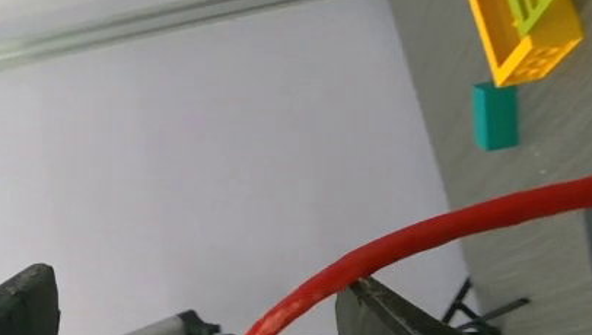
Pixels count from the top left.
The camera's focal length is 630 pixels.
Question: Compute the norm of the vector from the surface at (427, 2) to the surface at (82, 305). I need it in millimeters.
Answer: 532 mm

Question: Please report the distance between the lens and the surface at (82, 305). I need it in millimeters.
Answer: 761 mm

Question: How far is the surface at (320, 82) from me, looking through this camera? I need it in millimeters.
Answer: 870 mm

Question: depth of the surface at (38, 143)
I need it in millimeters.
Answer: 833 mm

